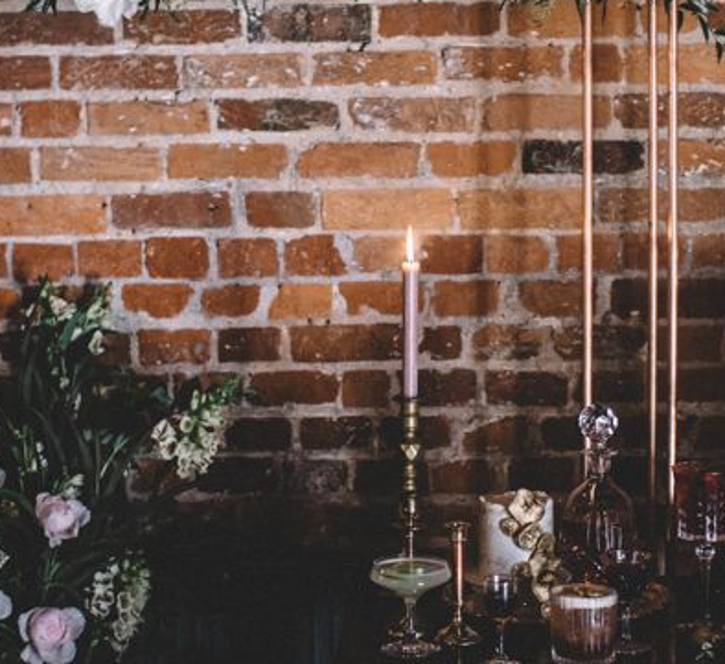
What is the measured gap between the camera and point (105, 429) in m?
1.94

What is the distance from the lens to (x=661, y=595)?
177 cm

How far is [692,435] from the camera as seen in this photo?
205 centimetres

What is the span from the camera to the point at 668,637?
5.49ft

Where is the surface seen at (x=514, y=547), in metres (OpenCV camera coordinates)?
(0.21, 0.29, 1.77)

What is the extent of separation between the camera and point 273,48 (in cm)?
196

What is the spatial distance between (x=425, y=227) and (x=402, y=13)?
0.34 metres

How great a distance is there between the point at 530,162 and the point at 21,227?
32.1 inches

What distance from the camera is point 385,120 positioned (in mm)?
1983

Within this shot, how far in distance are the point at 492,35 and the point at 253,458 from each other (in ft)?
2.53

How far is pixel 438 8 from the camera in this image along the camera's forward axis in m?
1.95

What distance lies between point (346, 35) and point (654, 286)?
0.61 m

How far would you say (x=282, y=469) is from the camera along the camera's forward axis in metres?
2.07

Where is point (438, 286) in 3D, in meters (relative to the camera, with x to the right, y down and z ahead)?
(0.12, -0.07, 2.02)

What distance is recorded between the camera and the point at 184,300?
2032 mm

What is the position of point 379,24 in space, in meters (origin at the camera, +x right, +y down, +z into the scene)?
(0.03, -0.48, 1.96)

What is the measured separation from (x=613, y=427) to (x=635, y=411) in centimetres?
34

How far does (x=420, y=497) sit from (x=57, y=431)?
574mm
